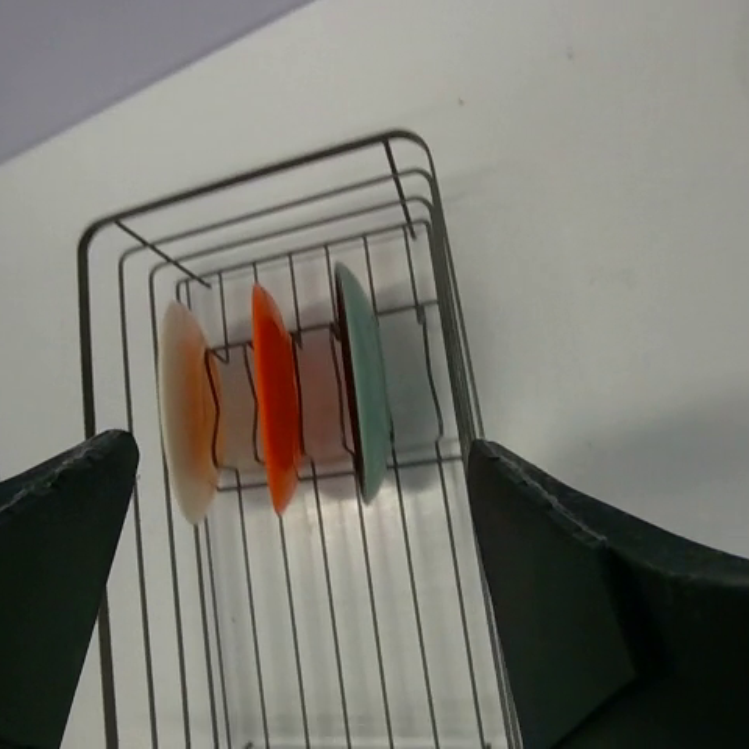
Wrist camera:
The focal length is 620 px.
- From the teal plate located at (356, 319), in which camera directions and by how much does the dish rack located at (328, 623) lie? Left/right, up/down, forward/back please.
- 0.015m left; 0.210m down; 0.097m forward
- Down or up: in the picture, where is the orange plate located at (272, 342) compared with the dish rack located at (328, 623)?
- up
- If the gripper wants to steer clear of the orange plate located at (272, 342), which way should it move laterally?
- right
